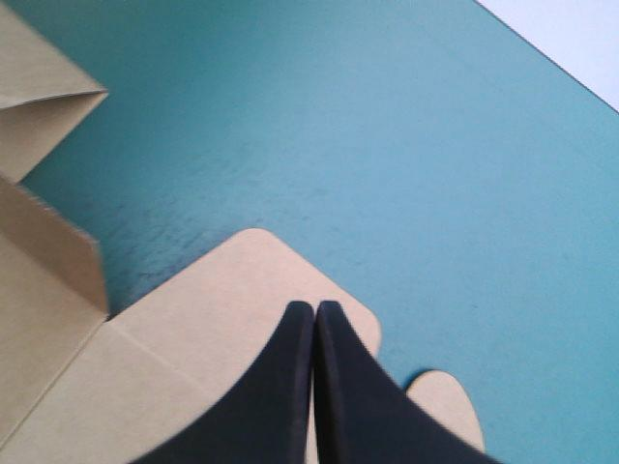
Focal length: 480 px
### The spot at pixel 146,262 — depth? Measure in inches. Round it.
12 inches

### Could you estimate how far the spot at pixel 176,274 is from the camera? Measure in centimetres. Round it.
30 centimetres

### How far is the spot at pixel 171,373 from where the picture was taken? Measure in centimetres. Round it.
29 centimetres

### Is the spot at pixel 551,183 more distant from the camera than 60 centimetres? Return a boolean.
False

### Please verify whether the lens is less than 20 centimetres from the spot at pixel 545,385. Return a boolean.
False

